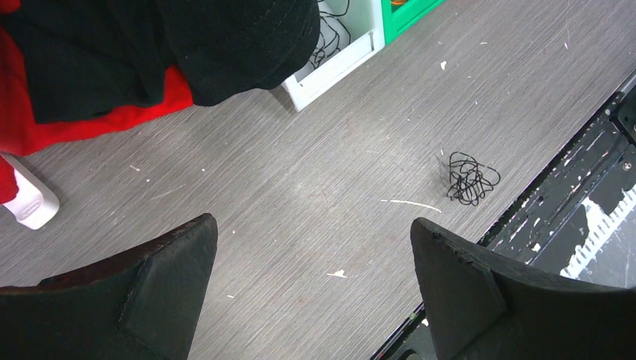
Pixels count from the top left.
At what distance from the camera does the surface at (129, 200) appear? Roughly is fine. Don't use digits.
three hundred twenty-eight millimetres
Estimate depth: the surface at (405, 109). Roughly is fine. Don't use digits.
three hundred eighty-five millimetres
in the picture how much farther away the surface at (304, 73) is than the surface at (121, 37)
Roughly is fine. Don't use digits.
eighty-two millimetres
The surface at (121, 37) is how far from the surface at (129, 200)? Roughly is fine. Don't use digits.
one hundred fifty-five millimetres
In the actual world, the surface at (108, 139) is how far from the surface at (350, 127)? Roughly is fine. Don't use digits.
two hundred fifty-four millimetres
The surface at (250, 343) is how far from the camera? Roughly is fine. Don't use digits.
three hundred fifty-one millimetres
